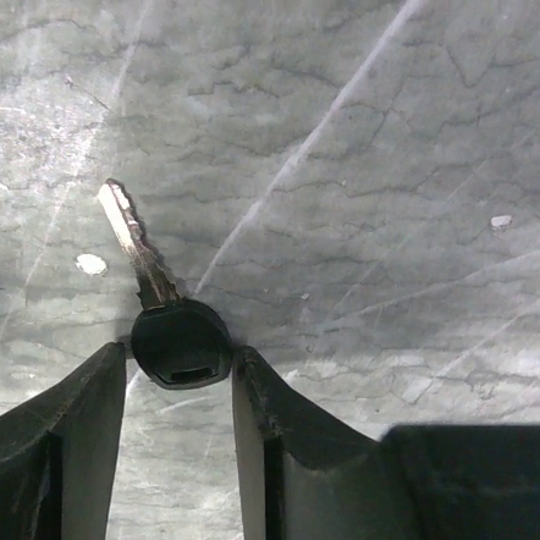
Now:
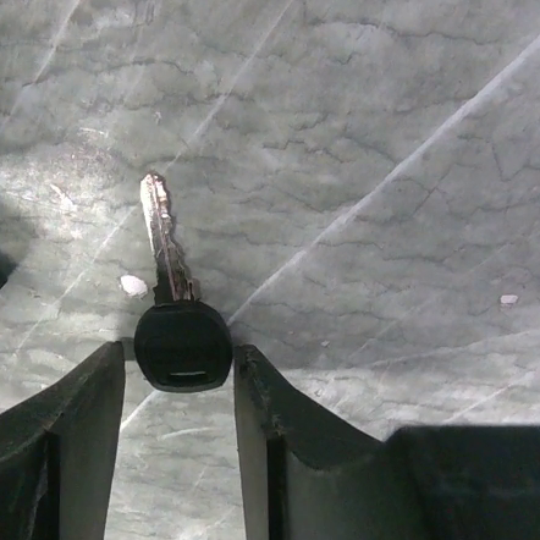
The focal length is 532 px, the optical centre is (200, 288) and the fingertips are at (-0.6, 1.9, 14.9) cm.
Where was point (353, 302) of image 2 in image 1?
[326, 248]
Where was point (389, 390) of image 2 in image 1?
[385, 336]
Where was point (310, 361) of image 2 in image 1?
[294, 316]
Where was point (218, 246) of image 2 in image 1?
[167, 210]
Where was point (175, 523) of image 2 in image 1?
[195, 493]
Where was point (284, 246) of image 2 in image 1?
[236, 199]
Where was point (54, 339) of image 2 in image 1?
[29, 328]
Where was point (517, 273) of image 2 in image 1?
[505, 190]
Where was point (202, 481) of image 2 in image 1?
[211, 450]
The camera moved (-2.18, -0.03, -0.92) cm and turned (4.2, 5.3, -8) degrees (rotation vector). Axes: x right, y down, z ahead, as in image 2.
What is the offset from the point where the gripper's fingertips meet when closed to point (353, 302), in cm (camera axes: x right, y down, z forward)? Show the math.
Match in image 1: (326, 248)
Lens distortion: small
Without the rotation = (326, 248) rotated by (-4.2, -5.3, 8) degrees = (277, 302)
Shift in x = 277 - 353 = -76 px
Pixels from centre = 277 - 200 = 77 px
Depth = (focal length × move right - pixels from centre × move ahead) / shift = (532 × (-2.18) - 77 × (-0.92)) / (-76) = (-1159.76 - (-70.84)) / (-76) = -1088.92 / (-76) = 14.3 cm
Right of the camera = (x - centre x) × depth / focal length = (353 - 200) × 14.3 / 532 = 4.1 cm
Down from the camera = (y - centre y) × depth / focal length = (302 - 288) × 14.3 / 532 = 0.4 cm
Offset = (right, down, depth) - fingertips = (4.1, 0.4, 14.3) - (-0.6, 1.9, 14.9) = (4.7, -1.5, -0.6) cm
Would closing now pinch that exact spot? maybe
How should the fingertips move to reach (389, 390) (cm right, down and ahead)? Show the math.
Match in image 1: (385, 336)
Lens distortion: small
Without the rotation = (385, 336) rotated by (-4.2, -5.3, 8) degrees = (322, 395)
Shift in x = 322 - 389 = -67 px
Pixels from centre = 322 - 200 = 122 px
Depth = (focal length × move right - pixels from centre × move ahead) / shift = (532 × (-2.18) - 122 × (-0.92)) / (-67) = (-1159.76 - (-112.24)) / (-67) = -1047.52 / (-67) = 15.6 cm
Right of the camera = (x - centre x) × depth / focal length = (389 - 200) × 15.6 / 532 = 5.5 cm
Down from the camera = (y - centre y) × depth / focal length = (390 - 288) × 15.6 / 532 = 3.0 cm
Offset = (right, down, depth) - fingertips = (5.5, 3.0, 15.6) - (-0.6, 1.9, 14.9) = (6.1, 1.1, 0.7) cm
Would closing now pinch that exact spot? no
